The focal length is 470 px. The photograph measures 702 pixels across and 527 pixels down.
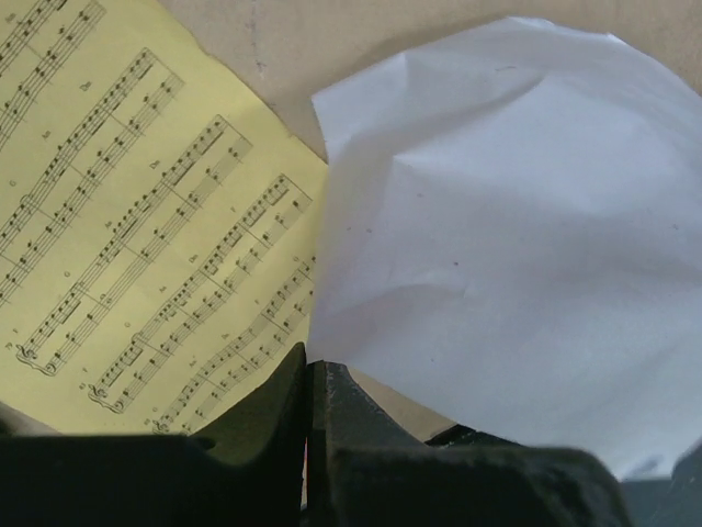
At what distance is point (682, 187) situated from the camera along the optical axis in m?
0.273

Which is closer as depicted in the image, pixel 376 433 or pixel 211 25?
pixel 376 433

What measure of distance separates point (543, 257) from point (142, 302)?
0.228 m

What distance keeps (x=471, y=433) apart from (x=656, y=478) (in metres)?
0.179

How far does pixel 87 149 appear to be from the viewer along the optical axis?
220mm

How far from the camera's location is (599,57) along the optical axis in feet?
0.825

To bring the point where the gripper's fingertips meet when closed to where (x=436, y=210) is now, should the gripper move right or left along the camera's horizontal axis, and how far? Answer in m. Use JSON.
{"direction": "right", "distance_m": 0.057}

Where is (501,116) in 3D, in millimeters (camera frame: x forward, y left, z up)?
(247, -78, 76)

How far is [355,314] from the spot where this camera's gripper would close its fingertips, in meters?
0.123

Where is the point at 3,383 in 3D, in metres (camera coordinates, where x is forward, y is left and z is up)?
(0.250, 0.190, -0.066)

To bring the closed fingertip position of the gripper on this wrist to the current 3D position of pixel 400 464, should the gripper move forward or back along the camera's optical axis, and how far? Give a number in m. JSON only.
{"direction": "back", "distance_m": 0.115}

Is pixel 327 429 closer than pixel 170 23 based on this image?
Yes

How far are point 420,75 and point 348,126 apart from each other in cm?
4.4

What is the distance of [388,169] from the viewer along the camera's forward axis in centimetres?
24.8

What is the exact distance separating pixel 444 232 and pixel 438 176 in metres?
0.031

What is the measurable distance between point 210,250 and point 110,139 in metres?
0.071

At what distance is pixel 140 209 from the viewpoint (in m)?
0.233

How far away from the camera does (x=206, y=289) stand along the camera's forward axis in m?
0.255

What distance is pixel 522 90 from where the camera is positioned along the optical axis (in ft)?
0.801

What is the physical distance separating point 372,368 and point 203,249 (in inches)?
4.69

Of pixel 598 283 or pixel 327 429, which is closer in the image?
pixel 327 429

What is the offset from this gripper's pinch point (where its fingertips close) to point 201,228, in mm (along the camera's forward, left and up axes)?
(95, 67, 44)

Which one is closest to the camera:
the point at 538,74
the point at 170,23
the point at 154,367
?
the point at 170,23

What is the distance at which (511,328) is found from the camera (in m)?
0.285

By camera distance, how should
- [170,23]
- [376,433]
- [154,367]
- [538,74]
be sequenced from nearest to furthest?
[376,433] < [170,23] < [538,74] < [154,367]

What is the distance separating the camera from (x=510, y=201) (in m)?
0.265

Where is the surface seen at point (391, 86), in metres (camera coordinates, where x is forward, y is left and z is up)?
(0.238, -0.020, 0.089)
